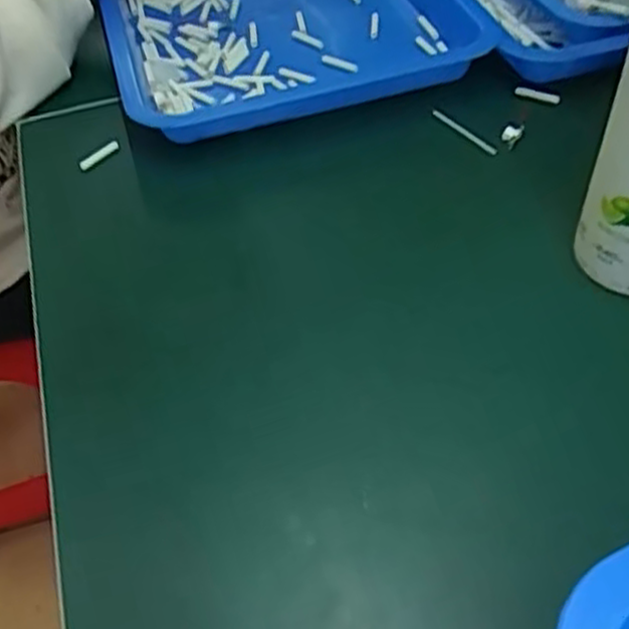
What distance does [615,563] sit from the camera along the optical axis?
0.19 meters

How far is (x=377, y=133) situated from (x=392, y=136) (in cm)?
1.0

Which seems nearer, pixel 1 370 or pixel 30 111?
pixel 30 111

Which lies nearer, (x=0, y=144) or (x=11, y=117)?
(x=11, y=117)

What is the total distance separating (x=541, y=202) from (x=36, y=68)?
374 millimetres

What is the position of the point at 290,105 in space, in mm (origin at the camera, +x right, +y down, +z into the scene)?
(-16, -138, 504)

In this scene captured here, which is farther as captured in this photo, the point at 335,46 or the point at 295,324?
the point at 335,46

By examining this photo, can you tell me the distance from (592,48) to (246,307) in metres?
0.29

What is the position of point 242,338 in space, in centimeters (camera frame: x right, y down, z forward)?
(-4.4, 1.5, 45.3)

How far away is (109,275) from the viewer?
45.8 cm

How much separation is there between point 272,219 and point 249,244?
22mm

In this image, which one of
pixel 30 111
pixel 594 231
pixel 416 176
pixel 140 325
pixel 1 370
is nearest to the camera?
pixel 594 231

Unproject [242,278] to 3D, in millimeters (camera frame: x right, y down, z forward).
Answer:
(-44, -21, 455)

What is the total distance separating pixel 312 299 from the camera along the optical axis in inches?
18.09

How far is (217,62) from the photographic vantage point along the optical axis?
0.58 m

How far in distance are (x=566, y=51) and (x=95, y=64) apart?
1.148 feet

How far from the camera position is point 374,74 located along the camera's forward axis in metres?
0.51

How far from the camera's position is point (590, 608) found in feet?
0.61

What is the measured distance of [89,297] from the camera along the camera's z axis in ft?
1.48

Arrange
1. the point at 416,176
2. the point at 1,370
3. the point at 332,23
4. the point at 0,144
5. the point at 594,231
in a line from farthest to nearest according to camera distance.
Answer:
the point at 1,370
the point at 0,144
the point at 332,23
the point at 416,176
the point at 594,231

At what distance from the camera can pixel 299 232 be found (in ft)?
1.52

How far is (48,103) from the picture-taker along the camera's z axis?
1.834ft

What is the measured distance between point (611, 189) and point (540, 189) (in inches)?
4.63
